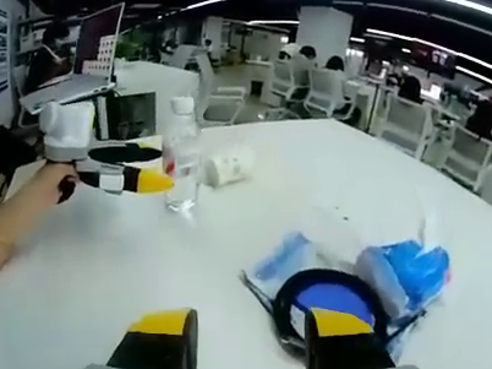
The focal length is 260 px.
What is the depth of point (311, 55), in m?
3.330
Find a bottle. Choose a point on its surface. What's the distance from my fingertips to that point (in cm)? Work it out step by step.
Where the fingertips would meet: pixel (266, 303), depth: about 12.8 cm
Bottle: pixel (182, 139), depth: about 35.1 cm
Forward = object depth - fingertip depth = 35.1 - 12.8 = 22.3 cm
Right of the fingertips: about -9.9 cm
Down from the fingertips: about -13.7 cm
Straight-line distance = sqrt(forward^2 + right^2 + down^2) = sqrt(22.3^2 + (-9.9)^2 + (-13.7)^2) = 28.0 cm
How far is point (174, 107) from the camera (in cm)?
33.8
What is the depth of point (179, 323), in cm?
9.3
